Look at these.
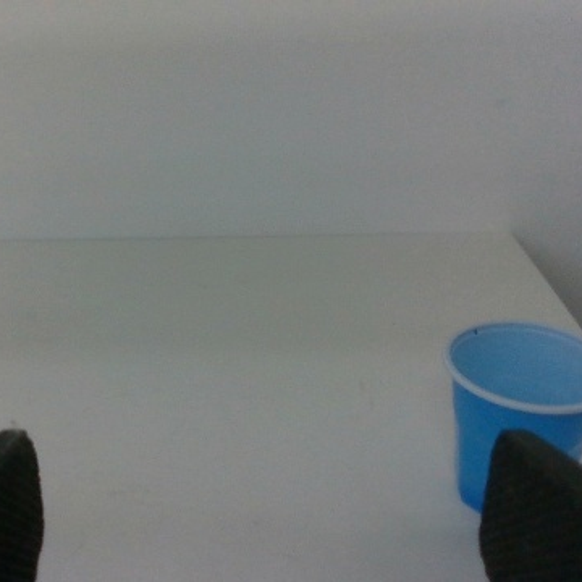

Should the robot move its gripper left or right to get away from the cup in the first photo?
left
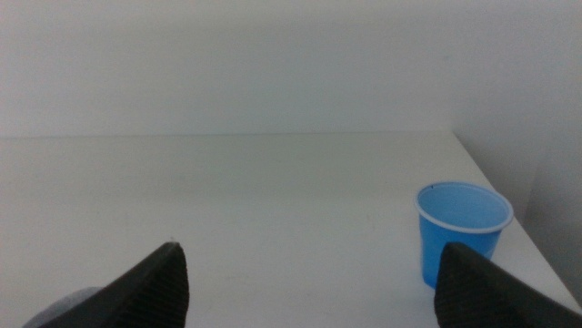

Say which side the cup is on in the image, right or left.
right
